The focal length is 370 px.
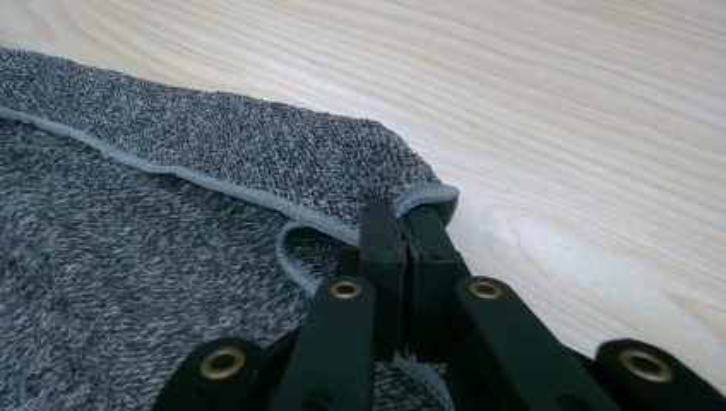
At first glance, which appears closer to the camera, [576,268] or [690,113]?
[576,268]

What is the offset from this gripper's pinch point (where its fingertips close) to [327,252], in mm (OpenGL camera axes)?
(-24, -12, -55)

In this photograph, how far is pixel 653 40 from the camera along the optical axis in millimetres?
220

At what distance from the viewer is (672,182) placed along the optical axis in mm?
182

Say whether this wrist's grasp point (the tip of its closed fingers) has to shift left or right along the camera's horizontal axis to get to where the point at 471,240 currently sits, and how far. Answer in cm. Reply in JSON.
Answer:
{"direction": "right", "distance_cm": 4.2}

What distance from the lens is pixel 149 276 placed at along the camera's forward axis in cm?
16.8

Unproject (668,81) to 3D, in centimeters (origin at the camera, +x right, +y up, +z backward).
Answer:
(17.3, 7.0, -20.7)

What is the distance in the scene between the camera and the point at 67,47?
228mm

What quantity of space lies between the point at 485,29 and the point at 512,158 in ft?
0.30

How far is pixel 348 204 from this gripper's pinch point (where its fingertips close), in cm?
3.8

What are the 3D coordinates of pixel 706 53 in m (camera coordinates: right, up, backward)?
(0.200, 0.089, -0.215)

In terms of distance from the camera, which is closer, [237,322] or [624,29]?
[237,322]

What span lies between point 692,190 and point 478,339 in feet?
0.62

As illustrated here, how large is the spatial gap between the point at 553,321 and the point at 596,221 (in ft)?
0.18

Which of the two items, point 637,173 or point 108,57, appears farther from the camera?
point 108,57

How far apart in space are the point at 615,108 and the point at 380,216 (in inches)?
6.88

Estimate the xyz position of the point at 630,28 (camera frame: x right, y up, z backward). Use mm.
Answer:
(164, 108, -224)

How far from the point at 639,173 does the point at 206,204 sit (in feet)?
0.71

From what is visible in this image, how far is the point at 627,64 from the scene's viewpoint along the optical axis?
0.698 feet

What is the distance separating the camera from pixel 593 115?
0.20 meters

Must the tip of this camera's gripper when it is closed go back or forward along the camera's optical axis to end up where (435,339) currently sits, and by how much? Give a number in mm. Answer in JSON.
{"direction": "back", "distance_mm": 32}

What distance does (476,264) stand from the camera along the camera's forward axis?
16.7 centimetres

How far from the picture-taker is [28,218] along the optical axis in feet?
0.59

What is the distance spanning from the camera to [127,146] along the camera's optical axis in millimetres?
194

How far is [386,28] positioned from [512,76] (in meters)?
0.08

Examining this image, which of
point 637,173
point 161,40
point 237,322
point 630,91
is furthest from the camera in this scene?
point 161,40

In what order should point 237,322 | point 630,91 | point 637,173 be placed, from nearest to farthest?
1. point 237,322
2. point 637,173
3. point 630,91
